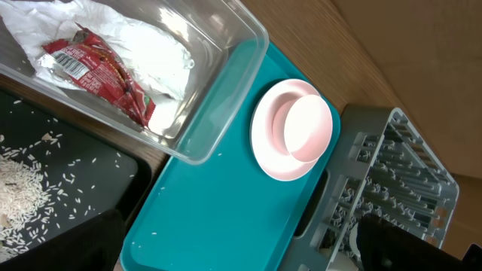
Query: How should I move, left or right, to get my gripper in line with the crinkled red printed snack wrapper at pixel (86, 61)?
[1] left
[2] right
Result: 1
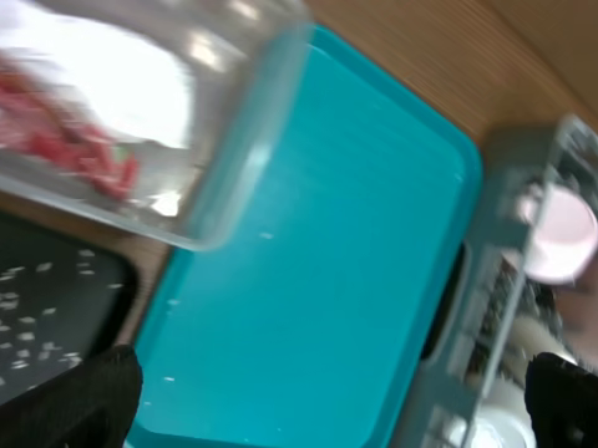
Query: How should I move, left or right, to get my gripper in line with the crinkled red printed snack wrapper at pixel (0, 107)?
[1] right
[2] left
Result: 2
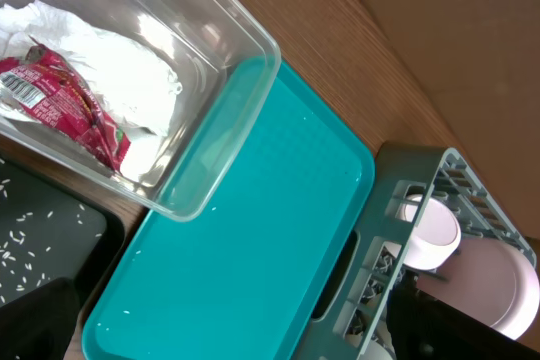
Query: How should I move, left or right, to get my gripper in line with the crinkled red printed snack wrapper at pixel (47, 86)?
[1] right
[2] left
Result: 2
